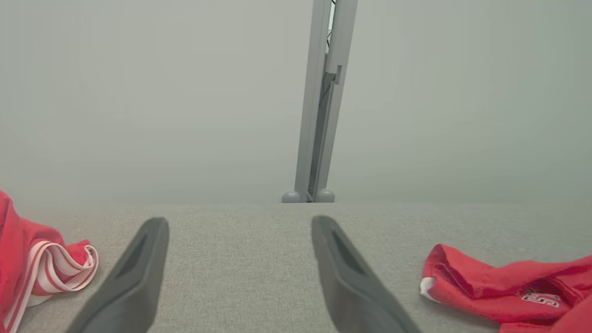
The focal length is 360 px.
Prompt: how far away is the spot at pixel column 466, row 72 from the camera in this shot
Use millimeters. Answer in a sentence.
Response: Looking through the camera, the spot at pixel column 466, row 72 is about 750 mm away.

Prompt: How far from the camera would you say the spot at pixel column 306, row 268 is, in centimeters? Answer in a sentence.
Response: From the lens, the spot at pixel column 306, row 268 is about 36 cm away.

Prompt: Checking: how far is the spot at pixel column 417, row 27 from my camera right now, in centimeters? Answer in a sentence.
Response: The z-distance from the camera to the spot at pixel column 417, row 27 is 70 cm.

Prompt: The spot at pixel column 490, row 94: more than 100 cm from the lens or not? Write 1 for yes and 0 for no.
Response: 0

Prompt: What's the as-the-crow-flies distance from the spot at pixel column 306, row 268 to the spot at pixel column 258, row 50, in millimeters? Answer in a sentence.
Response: Going straight from the spot at pixel column 306, row 268 to the spot at pixel column 258, row 50 covers 444 mm.

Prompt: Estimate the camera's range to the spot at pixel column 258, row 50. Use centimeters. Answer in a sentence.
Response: The distance between the lens and the spot at pixel column 258, row 50 is 67 cm.

